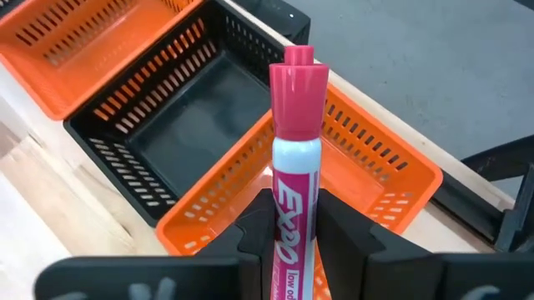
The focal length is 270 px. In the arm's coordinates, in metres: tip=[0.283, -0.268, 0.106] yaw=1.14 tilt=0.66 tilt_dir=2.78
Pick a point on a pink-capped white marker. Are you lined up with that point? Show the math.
Pink-capped white marker: pixel (294, 167)
Where the gripper would land if lowered straight down: (294, 197)
Offset right in the picture ≈ -0.002 m
Offset up in the picture ≈ 0.006 m
Picture right, in the arm's axes = (cos(yaw), sin(yaw)) = (cos(1.14), sin(1.14)) = (0.418, 0.909)
Picture up, in the arm's axes = (-sin(yaw), cos(yaw)) = (-0.909, 0.418)
Move = offset right · picture right + offset up · picture up = -0.002 · (0.418, 0.909) + 0.006 · (-0.909, 0.418) = (-0.006, 0.001) m
New position = tip + move = (0.283, -0.268) + (-0.006, 0.001) = (0.277, -0.267) m
Length of the move = √((-0.006)² + 0.001²) = 0.006 m
Lined up (within 0.02 m)? 0.006 < 0.02, so yes
